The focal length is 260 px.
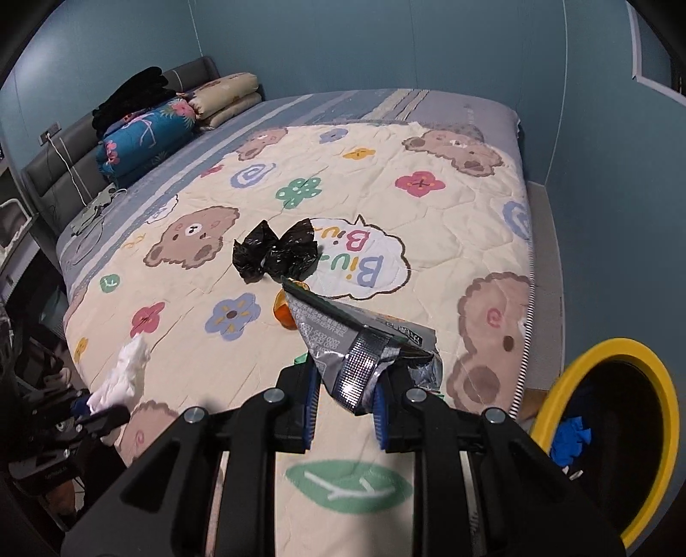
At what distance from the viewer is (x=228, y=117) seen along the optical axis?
1.429 m

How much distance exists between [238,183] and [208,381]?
479mm

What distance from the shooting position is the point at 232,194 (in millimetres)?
547

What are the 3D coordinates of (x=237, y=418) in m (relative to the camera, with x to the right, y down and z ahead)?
(-0.033, 0.043, 0.067)

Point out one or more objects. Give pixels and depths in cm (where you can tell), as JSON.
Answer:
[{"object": "knotted black plastic bag", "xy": [276, 253], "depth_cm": 34.9}, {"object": "grey headboard", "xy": [56, 171]}, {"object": "bin", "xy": [600, 353]}, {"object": "bear-and-flower quilt", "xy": [428, 239], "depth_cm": 34.2}, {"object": "small orange scrap", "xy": [283, 315]}, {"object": "torn silver snack wrapper", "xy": [343, 338], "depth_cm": 10.1}]

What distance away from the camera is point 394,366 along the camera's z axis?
0.097 meters

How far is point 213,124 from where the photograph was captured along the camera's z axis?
4.413 ft

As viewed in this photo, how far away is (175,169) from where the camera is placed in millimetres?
955

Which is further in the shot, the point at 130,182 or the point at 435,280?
the point at 130,182

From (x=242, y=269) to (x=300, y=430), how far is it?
0.321 metres

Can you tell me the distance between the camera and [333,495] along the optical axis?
6.52 inches

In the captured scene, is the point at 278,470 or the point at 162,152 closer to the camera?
the point at 278,470

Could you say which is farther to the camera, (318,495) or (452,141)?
(452,141)

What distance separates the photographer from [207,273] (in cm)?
39.2

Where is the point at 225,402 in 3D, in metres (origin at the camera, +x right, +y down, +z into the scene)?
(-0.129, 0.135, 0.242)

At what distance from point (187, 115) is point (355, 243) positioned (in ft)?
5.062

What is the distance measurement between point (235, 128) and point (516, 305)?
1.488 m

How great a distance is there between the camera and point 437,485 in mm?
45
